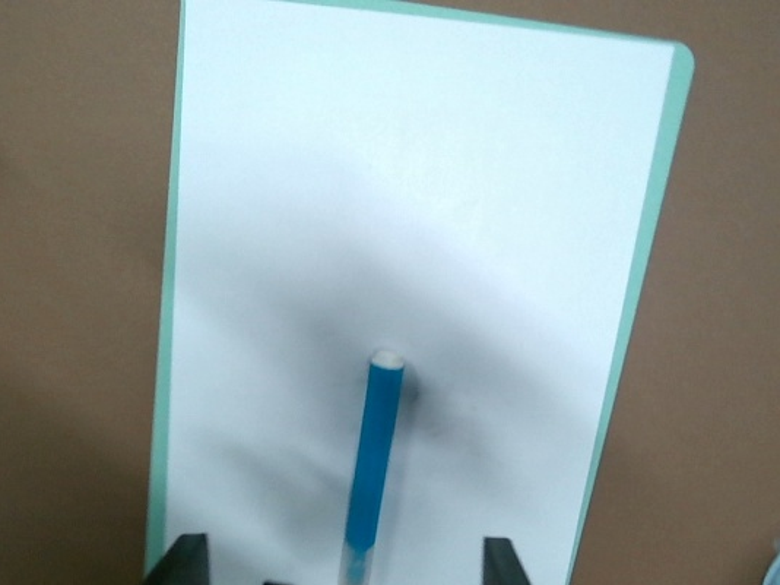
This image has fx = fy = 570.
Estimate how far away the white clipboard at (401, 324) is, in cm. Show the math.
Real span ~ 22.2 cm
Endpoints: (162, 289), (624, 358)
Span in pixels = sqrt((624 - 162)**2 + (358 - 289)**2) = 467 px
Depth = focal length * real span / span in pixels = 570 * 22.2 / 467 = 27.1 cm
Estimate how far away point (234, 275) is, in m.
0.27
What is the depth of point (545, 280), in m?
0.26
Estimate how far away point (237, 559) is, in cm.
29.6
